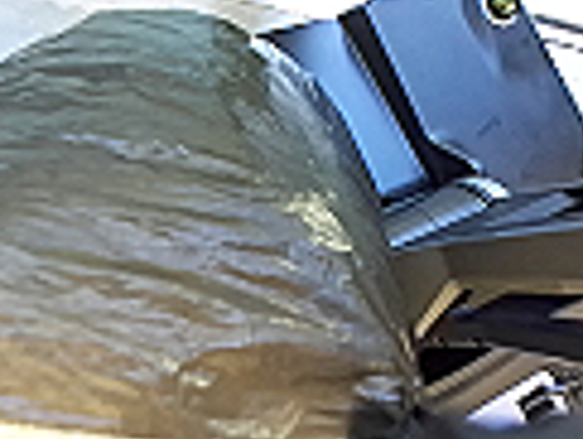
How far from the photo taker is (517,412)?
0.455 meters

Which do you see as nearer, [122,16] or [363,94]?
[122,16]

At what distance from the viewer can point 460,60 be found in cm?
54.7

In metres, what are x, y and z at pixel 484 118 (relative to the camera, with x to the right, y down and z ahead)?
(0.239, -0.126, 0.536)

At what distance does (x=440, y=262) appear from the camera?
270mm

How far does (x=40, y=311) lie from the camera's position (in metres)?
0.118

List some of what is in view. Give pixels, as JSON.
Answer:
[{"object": "trash bag", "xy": [127, 233]}]

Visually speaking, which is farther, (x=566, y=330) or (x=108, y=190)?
(x=566, y=330)

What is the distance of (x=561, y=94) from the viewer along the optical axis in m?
0.575

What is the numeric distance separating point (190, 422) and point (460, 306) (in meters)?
0.222

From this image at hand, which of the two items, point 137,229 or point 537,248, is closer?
point 137,229

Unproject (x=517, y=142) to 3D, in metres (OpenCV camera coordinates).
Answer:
(0.284, -0.097, 0.539)

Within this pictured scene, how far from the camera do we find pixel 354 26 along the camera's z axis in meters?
0.561

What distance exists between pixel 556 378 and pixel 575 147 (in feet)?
0.964

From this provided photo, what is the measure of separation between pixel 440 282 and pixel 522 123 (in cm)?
37.6

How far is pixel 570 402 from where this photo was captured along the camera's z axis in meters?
0.473

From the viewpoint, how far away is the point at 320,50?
1.855ft
